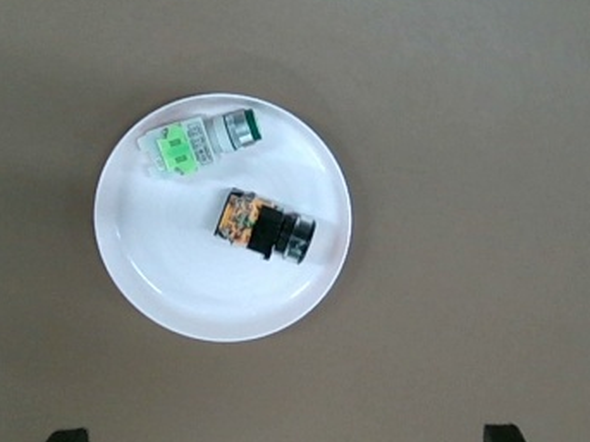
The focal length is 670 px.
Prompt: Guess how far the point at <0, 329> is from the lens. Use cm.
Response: Somewhere near 52.5 cm.

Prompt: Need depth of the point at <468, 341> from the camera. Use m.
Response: Roughly 0.526 m.

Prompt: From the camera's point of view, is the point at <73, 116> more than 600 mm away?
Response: no

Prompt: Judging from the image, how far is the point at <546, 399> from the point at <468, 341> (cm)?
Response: It comes to 8.5 cm.

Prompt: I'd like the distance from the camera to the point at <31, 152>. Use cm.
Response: Approximately 49.0 cm.

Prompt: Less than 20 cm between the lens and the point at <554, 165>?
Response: no

